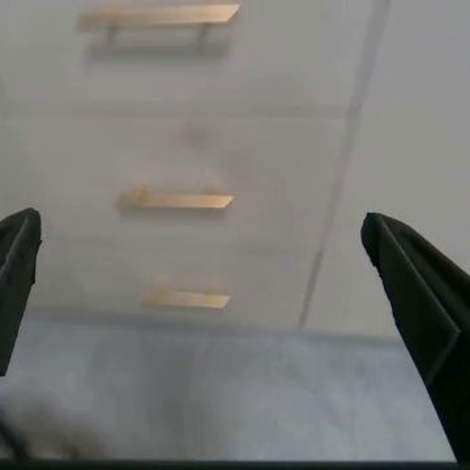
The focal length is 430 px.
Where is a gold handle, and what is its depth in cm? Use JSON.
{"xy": [146, 200], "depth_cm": 59.3}
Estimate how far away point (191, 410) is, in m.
0.746
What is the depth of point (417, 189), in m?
0.526
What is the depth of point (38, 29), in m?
0.433
